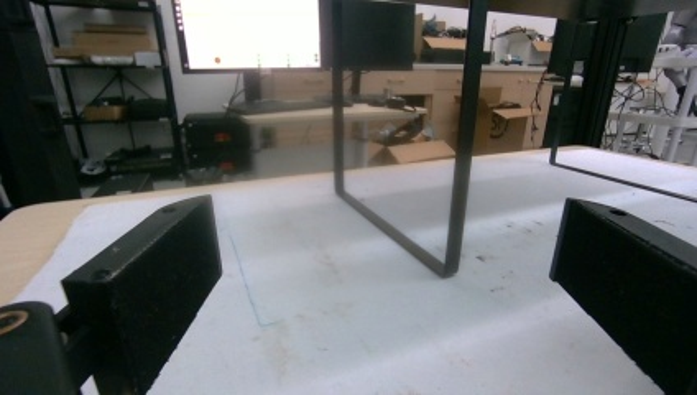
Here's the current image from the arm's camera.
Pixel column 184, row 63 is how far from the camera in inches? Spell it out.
fifty-six inches
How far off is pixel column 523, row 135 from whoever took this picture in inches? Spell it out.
one hundred five inches
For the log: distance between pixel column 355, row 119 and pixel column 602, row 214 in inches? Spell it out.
twelve inches
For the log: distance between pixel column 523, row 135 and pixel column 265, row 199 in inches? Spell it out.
one hundred eight inches
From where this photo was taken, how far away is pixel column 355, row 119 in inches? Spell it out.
fifteen inches
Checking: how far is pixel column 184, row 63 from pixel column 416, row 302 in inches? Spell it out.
sixty inches
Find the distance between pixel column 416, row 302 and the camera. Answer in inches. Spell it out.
nine inches
